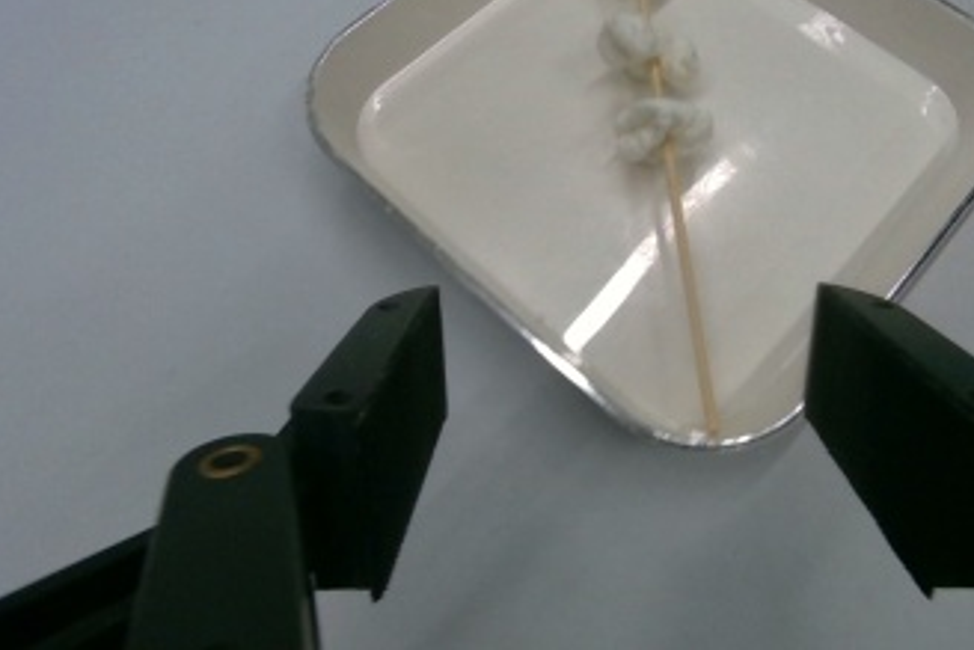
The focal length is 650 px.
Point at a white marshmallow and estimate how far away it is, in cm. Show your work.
Pixel: (660, 120)
Endpoints: (616, 130), (711, 130)
Span in the image = 711 - 616 = 95 px
True span: about 2.7 cm
Depth = focal length * true span / span in the image = 650 * 2.7 / 95 = 18.5 cm
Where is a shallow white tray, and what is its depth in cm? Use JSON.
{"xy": [862, 93], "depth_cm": 18.8}
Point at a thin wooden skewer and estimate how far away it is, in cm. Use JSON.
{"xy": [708, 387], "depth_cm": 15.4}
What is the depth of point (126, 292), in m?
0.16
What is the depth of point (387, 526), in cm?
7.5
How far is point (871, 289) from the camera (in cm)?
16.0
